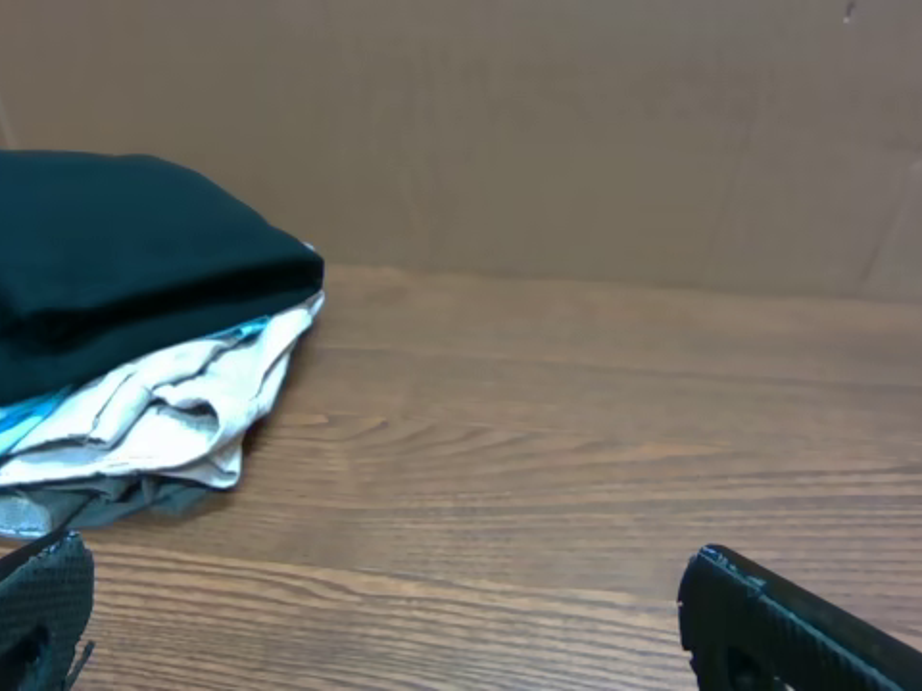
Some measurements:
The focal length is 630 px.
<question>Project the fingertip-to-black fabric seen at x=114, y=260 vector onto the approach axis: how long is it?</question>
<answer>Something like 24.9 centimetres.</answer>
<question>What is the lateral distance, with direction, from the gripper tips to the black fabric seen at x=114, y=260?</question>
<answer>Close to 15.0 centimetres left.</answer>
